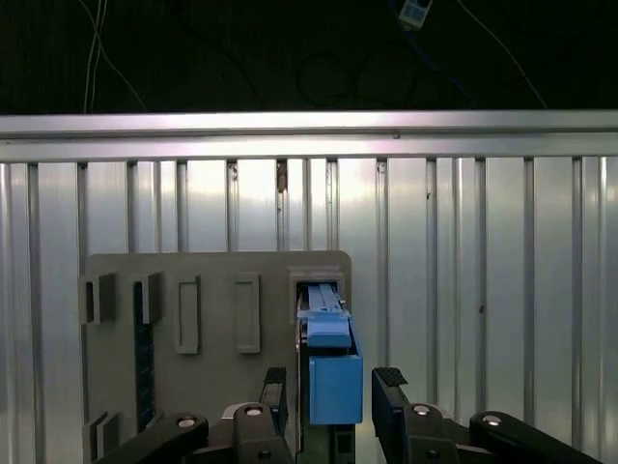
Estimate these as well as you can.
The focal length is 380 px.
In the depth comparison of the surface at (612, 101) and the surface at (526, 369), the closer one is the surface at (526, 369).
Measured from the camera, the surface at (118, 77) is 44.5 inches away.
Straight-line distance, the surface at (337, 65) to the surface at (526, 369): 40.4 inches.
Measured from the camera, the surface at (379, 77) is 44.4 inches away.
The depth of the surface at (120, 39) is 44.5 inches.
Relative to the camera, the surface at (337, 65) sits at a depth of 44.4 inches.
